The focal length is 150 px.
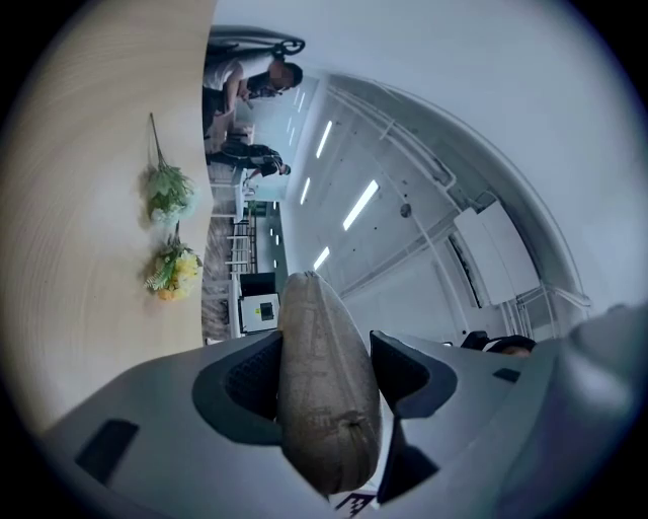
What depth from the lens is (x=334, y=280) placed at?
5082mm

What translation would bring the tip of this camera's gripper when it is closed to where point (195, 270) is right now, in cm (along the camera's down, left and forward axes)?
(-1.7, 37.6, 24.3)

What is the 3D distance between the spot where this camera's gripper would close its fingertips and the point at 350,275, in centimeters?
431.6

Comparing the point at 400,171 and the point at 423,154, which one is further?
the point at 400,171

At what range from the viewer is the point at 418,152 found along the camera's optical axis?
1542 millimetres

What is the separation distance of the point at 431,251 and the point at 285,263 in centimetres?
427.7

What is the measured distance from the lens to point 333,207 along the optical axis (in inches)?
196.71

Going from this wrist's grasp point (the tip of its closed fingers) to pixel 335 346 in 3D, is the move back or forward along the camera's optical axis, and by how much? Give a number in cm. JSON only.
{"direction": "back", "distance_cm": 4.1}

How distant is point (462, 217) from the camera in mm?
1274

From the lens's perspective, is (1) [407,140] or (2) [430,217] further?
(2) [430,217]

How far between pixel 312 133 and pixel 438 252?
485.8cm

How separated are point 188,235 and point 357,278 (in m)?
3.854

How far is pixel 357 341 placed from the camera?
0.081 m

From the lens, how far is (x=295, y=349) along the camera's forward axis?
69mm

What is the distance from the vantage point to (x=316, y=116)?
357.4 cm

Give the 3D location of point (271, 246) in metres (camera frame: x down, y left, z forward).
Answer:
(-0.353, 1.901, 5.083)

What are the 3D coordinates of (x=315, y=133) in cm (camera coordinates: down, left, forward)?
(-391.1, 37.1, 405.8)

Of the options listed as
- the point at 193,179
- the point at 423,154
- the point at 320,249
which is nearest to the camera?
the point at 193,179

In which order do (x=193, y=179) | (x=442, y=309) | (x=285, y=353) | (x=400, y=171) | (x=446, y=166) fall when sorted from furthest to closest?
(x=400, y=171), (x=442, y=309), (x=446, y=166), (x=193, y=179), (x=285, y=353)

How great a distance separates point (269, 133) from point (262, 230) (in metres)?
3.194

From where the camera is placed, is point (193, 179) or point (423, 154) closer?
point (193, 179)

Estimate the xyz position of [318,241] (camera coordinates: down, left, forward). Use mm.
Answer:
(-579, 328, 5729)

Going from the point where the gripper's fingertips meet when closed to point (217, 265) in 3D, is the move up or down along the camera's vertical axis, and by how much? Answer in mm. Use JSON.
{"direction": "down", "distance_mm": 142}

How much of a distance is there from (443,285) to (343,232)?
3.151m

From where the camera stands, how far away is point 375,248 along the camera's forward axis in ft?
11.436

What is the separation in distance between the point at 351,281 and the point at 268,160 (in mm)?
3514

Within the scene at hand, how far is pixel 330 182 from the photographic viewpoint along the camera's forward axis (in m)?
5.195
